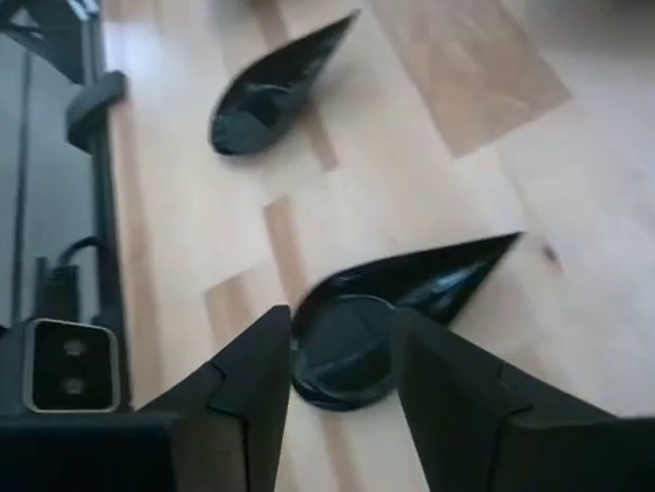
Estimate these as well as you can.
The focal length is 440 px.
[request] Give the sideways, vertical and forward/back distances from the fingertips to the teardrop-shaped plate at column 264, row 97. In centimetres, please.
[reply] left: 2.9 / up: 4.9 / forward: 14.4
